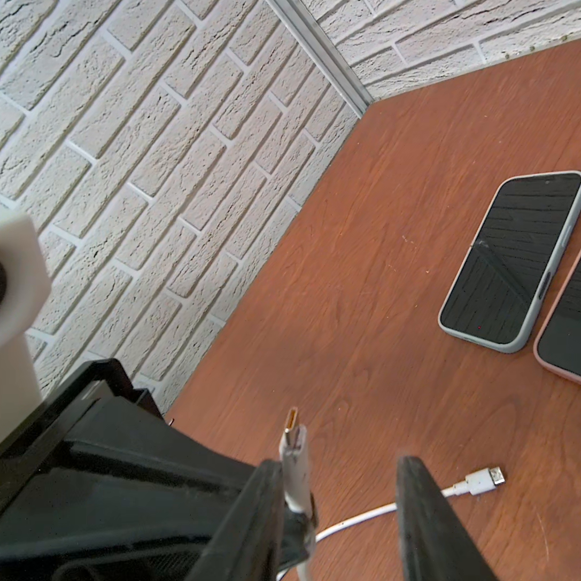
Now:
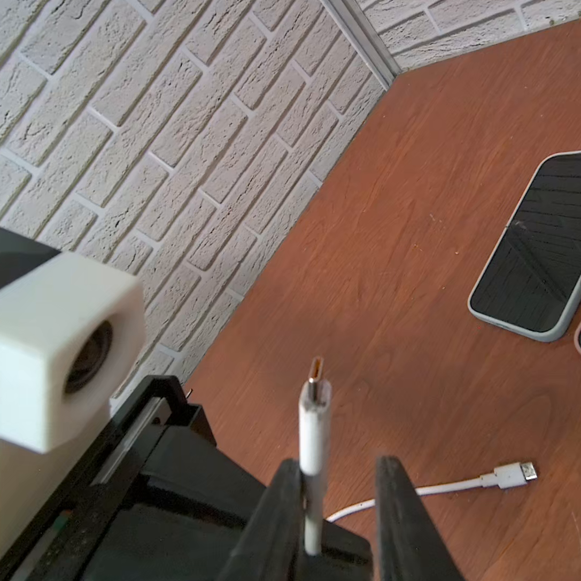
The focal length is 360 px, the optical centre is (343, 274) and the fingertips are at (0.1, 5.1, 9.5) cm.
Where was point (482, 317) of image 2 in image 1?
[452, 332]
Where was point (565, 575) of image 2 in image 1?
[533, 575]
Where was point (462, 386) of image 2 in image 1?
[435, 399]
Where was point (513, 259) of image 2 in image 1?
[479, 276]
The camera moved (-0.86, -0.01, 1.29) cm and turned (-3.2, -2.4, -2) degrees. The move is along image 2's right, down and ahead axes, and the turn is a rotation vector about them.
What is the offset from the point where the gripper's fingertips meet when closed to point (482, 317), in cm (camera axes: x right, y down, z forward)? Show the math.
Match in image 1: (452, 332)
Lens distortion: small
With the camera's turn undone = (452, 332) rotated by (3.2, 2.4, 2) degrees = (466, 316)
Shift in x = 466 - 482 = -16 px
Pixels from centre = 466 - 343 = 123 px
Depth = (focal length * move right - pixels from centre * move ahead) / shift = (360 * (-0.86) - 123 * 1.29) / (-16) = (-309.6 - 158.67) / (-16) = -468.27 / (-16) = 29.3 cm
Right of the camera ≈ 11.4 cm
Down from the camera ≈ 3.2 cm
From the fingertips = (right, down, depth) - fingertips = (11.4, 3.2, 29.3) - (0.1, 5.1, 9.5) = (11.3, -1.9, 19.8) cm
Between the fingers? no
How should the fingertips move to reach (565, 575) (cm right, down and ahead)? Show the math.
Match in image 1: (533, 575)
Lens distortion: small
With the camera's turn undone = (533, 575) rotated by (3.2, 2.4, 2) degrees = (534, 555)
Shift in x = 534 - 565 = -31 px
Pixels from centre = 534 - 343 = 191 px
Depth = (focal length * move right - pixels from centre * move ahead) / shift = (360 * (-0.86) - 191 * 1.29) / (-31) = (-309.6 - 246.39) / (-31) = -555.99 / (-31) = 17.9 cm
Right of the camera ≈ 11.1 cm
Down from the camera ≈ 14.0 cm
From the fingertips = (right, down, depth) - fingertips = (11.1, 14.0, 17.9) - (0.1, 5.1, 9.5) = (11.0, 8.9, 8.4) cm
Between the fingers? no
